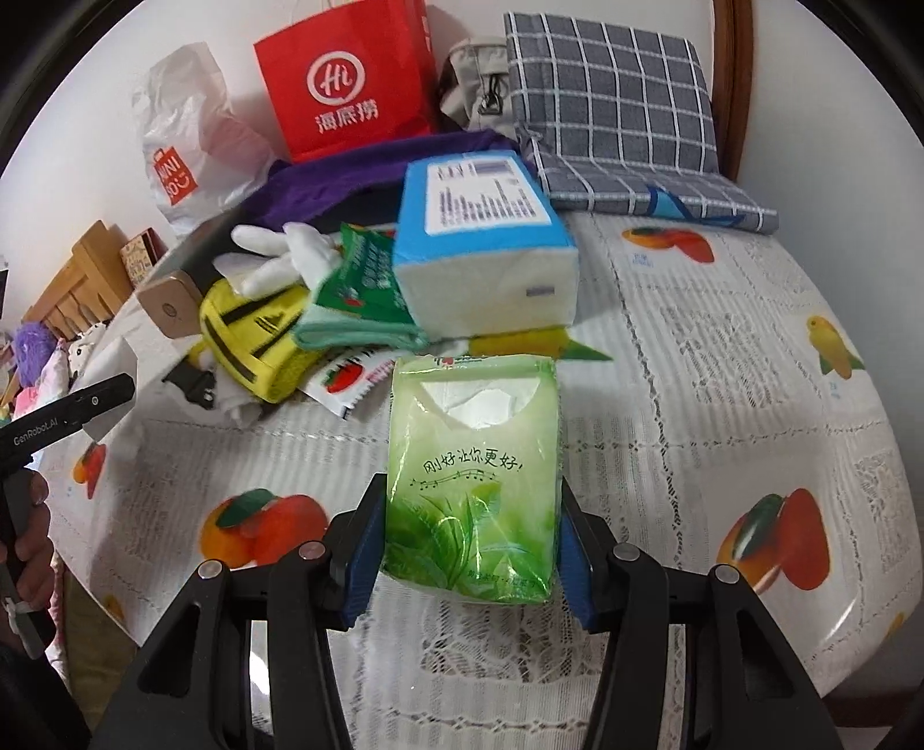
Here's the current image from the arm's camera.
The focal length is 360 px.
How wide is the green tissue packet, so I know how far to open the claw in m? 0.053
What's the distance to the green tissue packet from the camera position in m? 0.101
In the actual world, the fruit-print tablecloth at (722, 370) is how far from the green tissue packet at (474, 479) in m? 0.160
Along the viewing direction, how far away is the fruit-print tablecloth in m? 0.165
